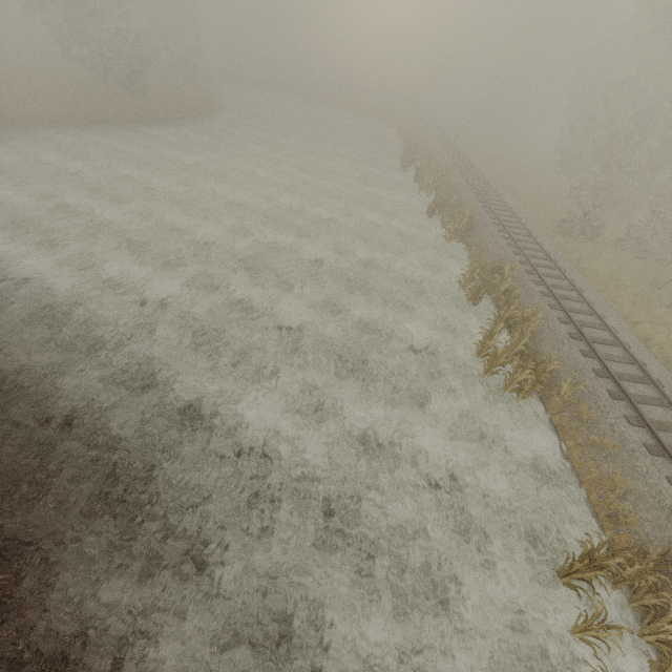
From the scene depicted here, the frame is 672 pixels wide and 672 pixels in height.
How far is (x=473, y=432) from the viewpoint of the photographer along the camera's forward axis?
10.4 metres

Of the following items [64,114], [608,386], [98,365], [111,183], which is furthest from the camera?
[64,114]

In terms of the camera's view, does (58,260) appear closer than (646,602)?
No

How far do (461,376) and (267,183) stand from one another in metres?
19.2

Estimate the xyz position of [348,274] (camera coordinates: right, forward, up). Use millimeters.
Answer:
(582, 16203, 2962)

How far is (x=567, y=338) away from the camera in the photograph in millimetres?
13297

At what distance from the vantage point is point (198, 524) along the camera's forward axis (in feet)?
24.1

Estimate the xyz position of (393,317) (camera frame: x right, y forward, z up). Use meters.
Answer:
(2.41, 14.16, 0.77)

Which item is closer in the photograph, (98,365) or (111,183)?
(98,365)

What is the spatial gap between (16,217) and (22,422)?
1229 cm

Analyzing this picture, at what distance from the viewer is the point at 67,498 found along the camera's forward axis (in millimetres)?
7281

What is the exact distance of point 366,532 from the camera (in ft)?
25.6

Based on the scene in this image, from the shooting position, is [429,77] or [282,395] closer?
[282,395]

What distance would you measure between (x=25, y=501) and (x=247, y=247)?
1259 cm

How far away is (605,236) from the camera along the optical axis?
24328mm

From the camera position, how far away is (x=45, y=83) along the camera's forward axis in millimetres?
31875

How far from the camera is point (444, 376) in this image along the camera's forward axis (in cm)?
1203

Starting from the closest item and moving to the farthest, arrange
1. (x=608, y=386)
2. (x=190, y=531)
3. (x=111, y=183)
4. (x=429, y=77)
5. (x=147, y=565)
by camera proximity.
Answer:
(x=147, y=565) < (x=190, y=531) < (x=608, y=386) < (x=111, y=183) < (x=429, y=77)

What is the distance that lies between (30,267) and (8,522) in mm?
10189

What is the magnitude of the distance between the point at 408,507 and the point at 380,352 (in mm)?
5490

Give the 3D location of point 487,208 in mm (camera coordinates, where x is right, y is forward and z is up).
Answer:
(10703, 23703, 9000)
